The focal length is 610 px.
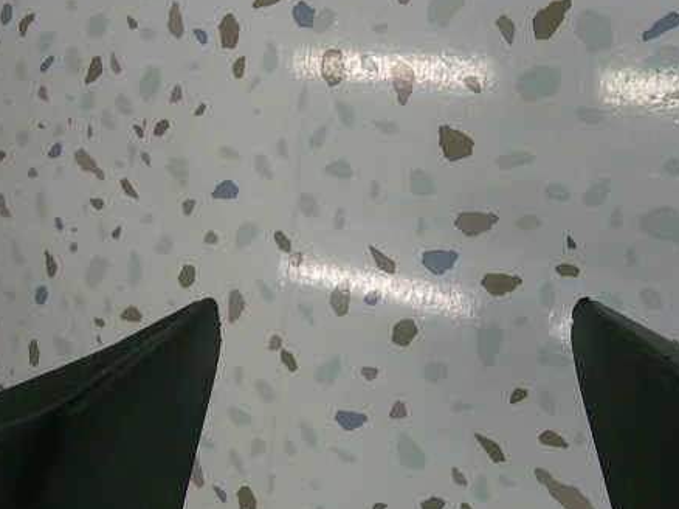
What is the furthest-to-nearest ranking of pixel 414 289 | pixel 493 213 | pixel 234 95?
pixel 234 95 → pixel 414 289 → pixel 493 213

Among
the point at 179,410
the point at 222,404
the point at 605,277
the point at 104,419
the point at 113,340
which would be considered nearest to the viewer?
the point at 104,419

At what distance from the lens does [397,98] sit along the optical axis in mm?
295

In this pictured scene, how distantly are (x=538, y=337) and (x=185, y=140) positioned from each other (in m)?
0.230

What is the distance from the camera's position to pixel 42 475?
8.0 cm

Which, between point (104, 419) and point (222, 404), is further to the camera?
point (222, 404)

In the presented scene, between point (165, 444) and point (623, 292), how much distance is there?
205 millimetres

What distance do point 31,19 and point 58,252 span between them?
157 mm

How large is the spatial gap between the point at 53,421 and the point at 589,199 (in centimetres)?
23.0

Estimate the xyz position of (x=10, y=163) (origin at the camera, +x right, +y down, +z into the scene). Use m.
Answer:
(-0.233, -0.065, 0.454)

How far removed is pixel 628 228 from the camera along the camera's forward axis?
9.77 inches

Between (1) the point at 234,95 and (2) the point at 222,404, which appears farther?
(2) the point at 222,404

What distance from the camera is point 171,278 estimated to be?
386 millimetres

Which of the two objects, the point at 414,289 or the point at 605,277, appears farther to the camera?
the point at 414,289

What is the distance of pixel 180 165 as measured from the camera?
37.1 cm

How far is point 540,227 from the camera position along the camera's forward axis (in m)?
0.267

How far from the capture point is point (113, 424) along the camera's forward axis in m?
0.098

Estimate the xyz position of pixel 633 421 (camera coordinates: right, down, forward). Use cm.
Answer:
(5.4, 3.1, 10.7)

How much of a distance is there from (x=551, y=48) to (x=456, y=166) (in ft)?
0.220

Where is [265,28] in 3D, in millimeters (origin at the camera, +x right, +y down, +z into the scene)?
(-39, -121, 329)

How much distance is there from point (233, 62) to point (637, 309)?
245 millimetres

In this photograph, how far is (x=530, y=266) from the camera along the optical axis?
27.1 cm

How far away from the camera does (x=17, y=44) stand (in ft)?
1.423
